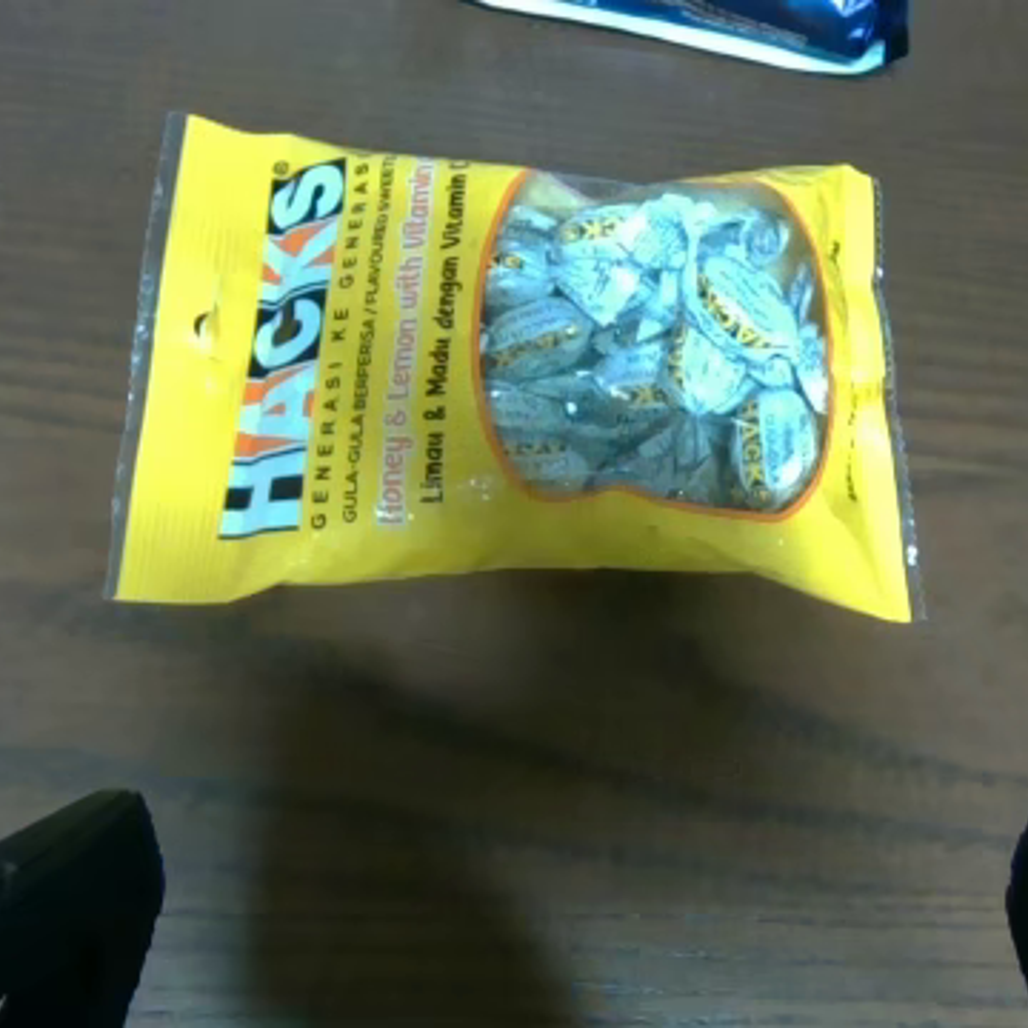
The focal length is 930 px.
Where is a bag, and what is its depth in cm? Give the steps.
Location: (492, 366)
Endpoints: (513, 566), (522, 169)
Span in pixels = sqrt((522 - 513)**2 + (566 - 169)**2) = 397 px
Physical span ~ 8.6 cm
Distance = focal length * physical span / span in pixels = 930 * 8.6 / 397 = 20.1 cm
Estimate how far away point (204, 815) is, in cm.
18.4
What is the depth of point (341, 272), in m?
0.198
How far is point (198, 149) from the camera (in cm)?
21.3
